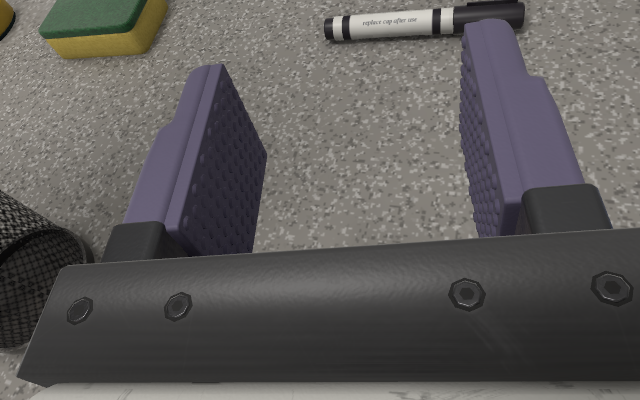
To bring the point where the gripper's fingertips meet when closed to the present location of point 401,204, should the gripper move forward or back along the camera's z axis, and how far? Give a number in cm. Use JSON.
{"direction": "forward", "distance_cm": 13.6}

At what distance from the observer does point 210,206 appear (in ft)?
0.342

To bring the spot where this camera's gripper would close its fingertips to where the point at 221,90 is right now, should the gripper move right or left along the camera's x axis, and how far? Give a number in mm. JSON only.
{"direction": "left", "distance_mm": 34}

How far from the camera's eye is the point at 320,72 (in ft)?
1.093

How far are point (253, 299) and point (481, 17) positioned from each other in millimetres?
295

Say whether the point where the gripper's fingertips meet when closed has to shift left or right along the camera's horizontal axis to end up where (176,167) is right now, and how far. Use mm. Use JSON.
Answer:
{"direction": "left", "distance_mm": 40}

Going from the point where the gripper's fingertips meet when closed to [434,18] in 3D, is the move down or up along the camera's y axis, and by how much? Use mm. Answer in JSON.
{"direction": "up", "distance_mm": 96}

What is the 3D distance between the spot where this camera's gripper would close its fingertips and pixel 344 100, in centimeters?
19.1

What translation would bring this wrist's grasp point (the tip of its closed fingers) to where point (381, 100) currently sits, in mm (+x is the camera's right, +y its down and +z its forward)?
(33, -39, 179)

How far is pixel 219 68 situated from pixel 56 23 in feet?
1.176

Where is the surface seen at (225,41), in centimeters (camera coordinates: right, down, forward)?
(-7.9, -13.2, 37.6)

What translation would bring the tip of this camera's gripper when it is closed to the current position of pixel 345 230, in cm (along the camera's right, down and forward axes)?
(0.7, 4.6, 13.6)

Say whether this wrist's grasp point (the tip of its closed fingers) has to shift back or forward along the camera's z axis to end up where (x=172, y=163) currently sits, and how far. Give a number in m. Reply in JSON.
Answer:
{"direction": "back", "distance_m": 0.029}

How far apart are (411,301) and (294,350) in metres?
0.018

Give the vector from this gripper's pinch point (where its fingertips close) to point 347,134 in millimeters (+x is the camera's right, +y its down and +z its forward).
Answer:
(10, -15, 171)

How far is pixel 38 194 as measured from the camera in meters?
0.338

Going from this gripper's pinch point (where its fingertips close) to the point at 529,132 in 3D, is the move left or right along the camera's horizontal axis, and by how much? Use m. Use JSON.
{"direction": "right", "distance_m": 0.030}

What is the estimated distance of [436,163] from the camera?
27.3 cm

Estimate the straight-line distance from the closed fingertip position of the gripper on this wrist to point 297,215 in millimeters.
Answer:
155

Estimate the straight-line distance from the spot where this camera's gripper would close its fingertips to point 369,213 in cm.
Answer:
14.4
